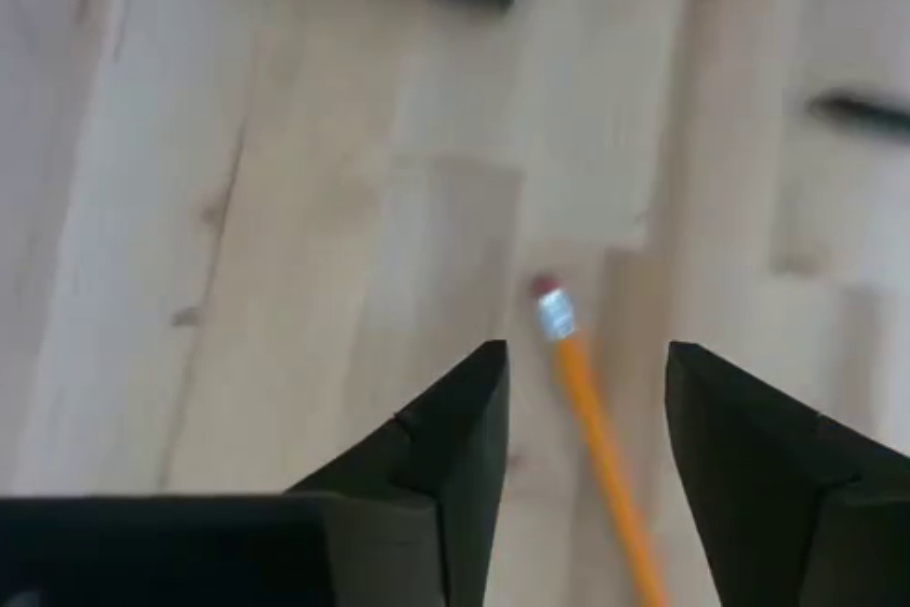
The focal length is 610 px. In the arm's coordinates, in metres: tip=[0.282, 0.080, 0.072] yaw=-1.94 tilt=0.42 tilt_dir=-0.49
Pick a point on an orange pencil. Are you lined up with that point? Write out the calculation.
Orange pencil: at (589, 424)
Going straight down, the gripper lands at: (560, 341)
Error right in the picture ≈ 0.009 m
Error up in the picture ≈ -0.026 m
Picture right, in the arm's axes = (cos(yaw), sin(yaw)) = (cos(-1.94), sin(-1.94)) = (-0.361, -0.933)
Picture up, in the arm's axes = (-sin(yaw), cos(yaw)) = (0.933, -0.361)
Move = error right × picture right + error up × picture up = 0.009 × (-0.361, -0.933) + (-0.026) × (0.933, -0.361) = (-0.028, 0.001) m
Goal = tip + move = (0.282, 0.080) + (-0.028, 0.001) = (0.254, 0.081) m
Distance to move = √((-0.028)² + 0.001²) = 0.028 m
Lined up (within 0.02 m)? 0.028 ≥ 0.02, so no
